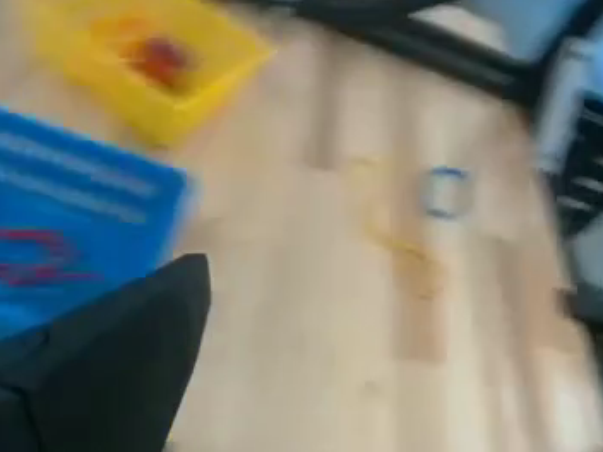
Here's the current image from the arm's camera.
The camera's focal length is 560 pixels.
Q1. Holding the camera still, in which sideways direction must the yellow bin at <84, 0> be moved to be centred in the image?
A1. Right

Q2. If the gripper travels 200 mm the way it's pointing, do its fingertips pass the point level with the yellow bin at <84, 0>?
A2. No

